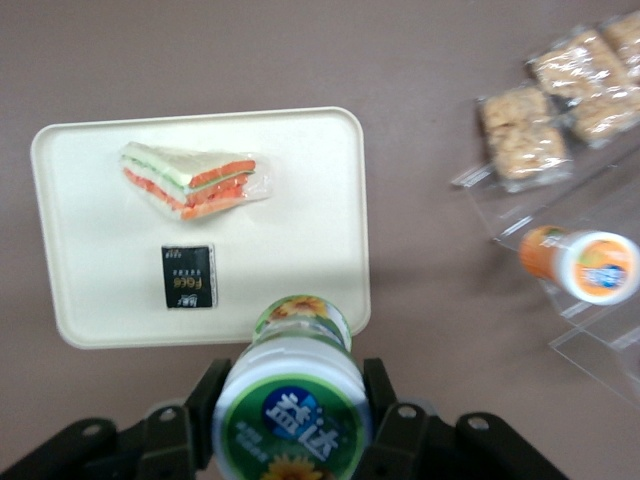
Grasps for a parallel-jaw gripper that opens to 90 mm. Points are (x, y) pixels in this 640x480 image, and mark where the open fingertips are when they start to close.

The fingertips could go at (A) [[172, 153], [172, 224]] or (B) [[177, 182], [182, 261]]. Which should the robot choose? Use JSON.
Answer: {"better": "A", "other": "finger_hits_object"}

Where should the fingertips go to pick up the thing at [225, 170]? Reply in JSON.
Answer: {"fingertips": [[169, 225], [172, 150]]}

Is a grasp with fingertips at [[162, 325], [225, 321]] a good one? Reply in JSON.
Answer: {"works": false, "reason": "misses"}

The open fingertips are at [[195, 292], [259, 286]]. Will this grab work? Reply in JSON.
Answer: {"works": false, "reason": "finger_hits_object"}

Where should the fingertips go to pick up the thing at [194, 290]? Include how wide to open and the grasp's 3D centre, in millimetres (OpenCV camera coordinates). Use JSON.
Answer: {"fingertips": [[160, 277], [223, 278]], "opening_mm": 77, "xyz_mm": [-158, 44, 460]}

